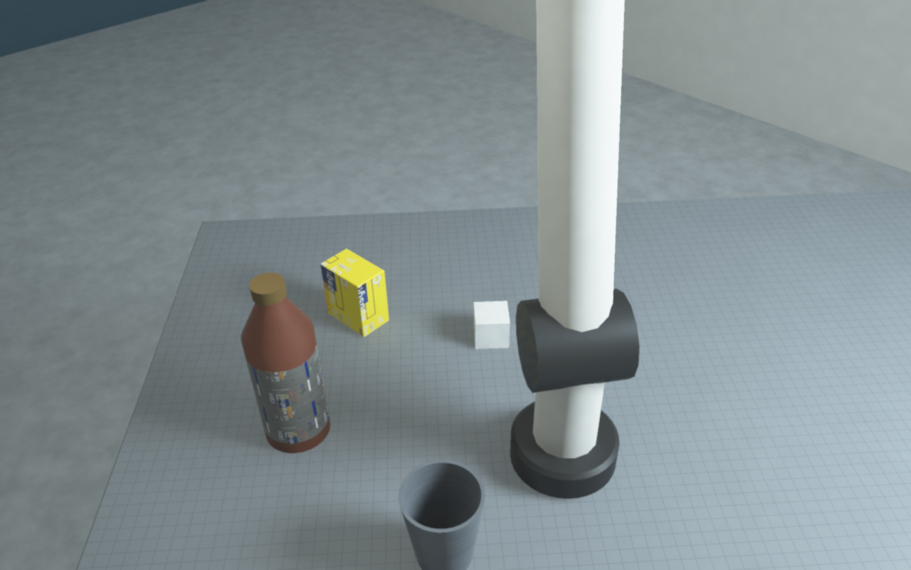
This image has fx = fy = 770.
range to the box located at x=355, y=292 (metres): 0.9
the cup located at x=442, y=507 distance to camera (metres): 0.7
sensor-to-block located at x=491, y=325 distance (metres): 0.8
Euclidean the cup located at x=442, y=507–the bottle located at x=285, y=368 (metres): 0.2
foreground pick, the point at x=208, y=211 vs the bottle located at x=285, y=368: bottle located at x=285, y=368
